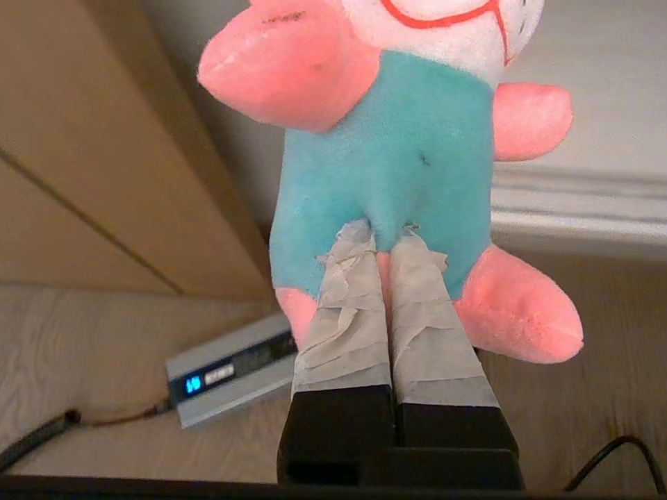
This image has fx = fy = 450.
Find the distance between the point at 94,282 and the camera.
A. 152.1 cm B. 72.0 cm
B
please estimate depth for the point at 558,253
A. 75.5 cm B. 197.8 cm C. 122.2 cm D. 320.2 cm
A
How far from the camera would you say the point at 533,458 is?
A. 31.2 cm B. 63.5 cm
B
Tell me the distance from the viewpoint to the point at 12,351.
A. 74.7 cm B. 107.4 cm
A
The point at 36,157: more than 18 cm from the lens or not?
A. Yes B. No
A
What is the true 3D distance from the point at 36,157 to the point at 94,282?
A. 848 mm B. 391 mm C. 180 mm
B
